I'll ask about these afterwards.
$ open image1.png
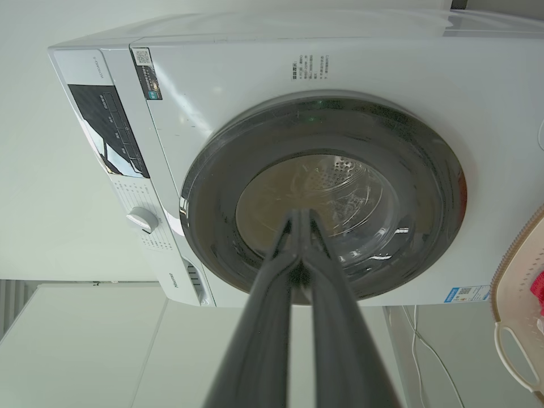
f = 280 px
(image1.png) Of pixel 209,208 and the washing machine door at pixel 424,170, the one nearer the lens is the washing machine door at pixel 424,170.
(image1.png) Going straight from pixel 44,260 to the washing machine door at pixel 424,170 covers 186.7 cm.
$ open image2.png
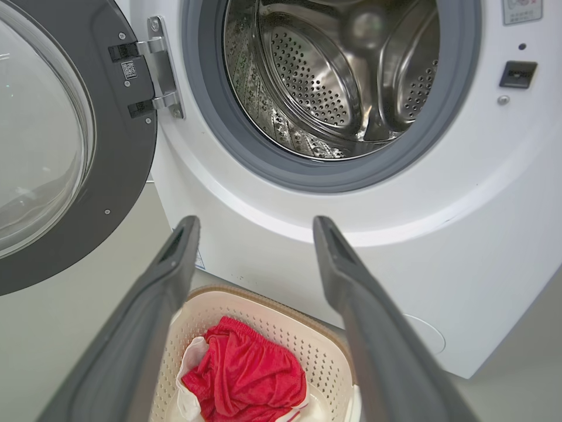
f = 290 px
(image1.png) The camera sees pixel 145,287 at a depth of 156.9 cm.
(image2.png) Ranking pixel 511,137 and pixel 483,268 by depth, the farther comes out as pixel 483,268.
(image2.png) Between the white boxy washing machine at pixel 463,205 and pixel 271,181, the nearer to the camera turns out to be the white boxy washing machine at pixel 463,205.
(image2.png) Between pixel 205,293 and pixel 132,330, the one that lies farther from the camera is pixel 205,293.
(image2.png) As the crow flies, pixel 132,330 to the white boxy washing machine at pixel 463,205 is 36.2 cm.
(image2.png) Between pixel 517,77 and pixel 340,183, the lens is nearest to pixel 517,77.
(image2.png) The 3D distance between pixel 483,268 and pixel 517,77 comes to 21.2 cm.
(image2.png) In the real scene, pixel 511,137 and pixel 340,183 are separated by 18.1 cm, point to point.
